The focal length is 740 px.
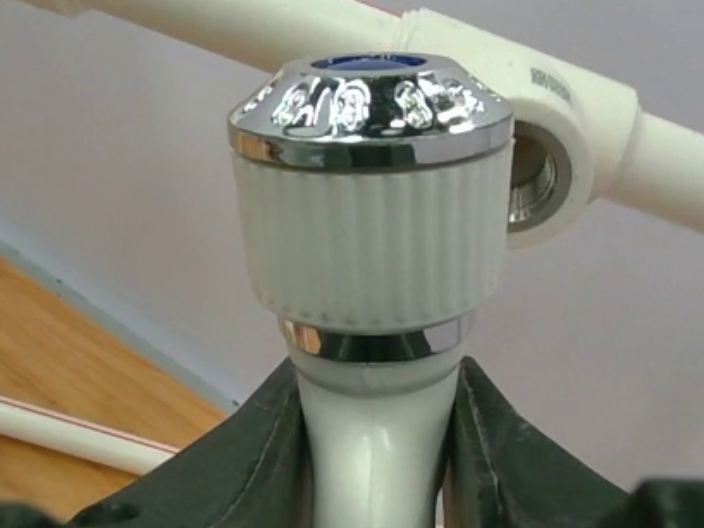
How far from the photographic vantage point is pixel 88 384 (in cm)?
60.6

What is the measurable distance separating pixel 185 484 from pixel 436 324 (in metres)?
0.035

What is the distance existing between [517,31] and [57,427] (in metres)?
0.416

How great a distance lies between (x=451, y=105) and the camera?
89 mm

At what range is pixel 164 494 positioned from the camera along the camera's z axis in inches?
3.17

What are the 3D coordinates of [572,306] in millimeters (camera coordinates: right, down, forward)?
(146, 28, 481)

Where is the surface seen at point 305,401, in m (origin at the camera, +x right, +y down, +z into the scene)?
(-0.007, 0.021, 0.112)

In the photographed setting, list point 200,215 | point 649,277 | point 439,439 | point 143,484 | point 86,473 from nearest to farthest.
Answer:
point 143,484 < point 439,439 < point 649,277 < point 86,473 < point 200,215

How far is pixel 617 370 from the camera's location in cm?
47.7

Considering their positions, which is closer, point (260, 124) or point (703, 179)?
point (260, 124)

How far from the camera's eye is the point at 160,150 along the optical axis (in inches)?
24.49

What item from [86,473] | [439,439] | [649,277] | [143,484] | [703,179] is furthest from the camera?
[86,473]

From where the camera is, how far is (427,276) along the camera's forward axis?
0.291 ft

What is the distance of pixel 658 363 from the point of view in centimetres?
46.2

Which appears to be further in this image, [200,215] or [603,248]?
[200,215]

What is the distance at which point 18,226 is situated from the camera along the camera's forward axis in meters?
0.743

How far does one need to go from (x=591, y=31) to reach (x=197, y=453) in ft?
1.335

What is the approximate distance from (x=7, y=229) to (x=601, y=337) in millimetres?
578

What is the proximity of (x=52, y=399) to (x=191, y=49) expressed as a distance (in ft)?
0.965

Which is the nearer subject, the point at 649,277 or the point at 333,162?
the point at 333,162

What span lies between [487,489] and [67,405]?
22.09 inches

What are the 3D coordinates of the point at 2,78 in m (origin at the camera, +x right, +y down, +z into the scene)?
(-0.321, -0.171, 0.695)

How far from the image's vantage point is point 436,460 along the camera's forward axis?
10.6 cm
